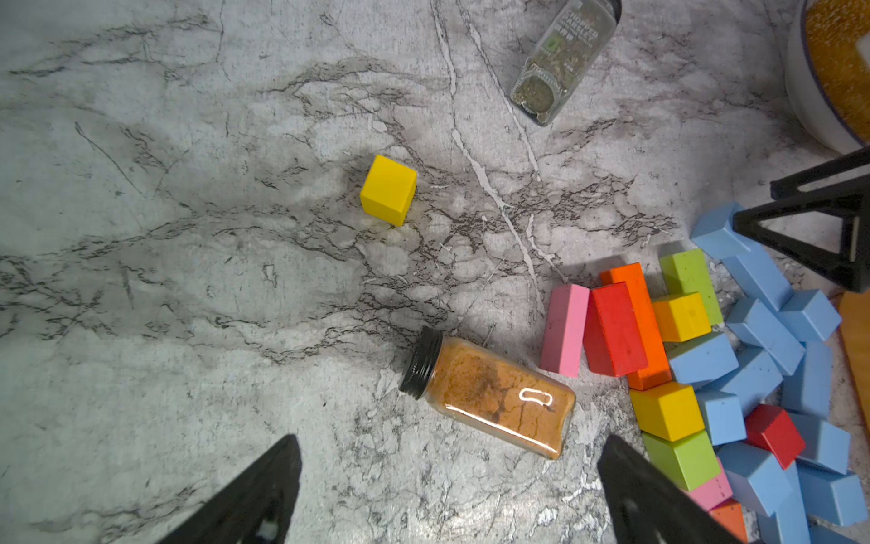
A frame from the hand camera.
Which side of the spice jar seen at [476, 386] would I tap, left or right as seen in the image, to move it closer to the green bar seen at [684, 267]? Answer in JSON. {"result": "left"}
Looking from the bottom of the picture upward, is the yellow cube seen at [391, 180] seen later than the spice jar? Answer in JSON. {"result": "yes"}
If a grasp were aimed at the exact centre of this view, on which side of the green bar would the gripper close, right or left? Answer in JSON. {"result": "left"}
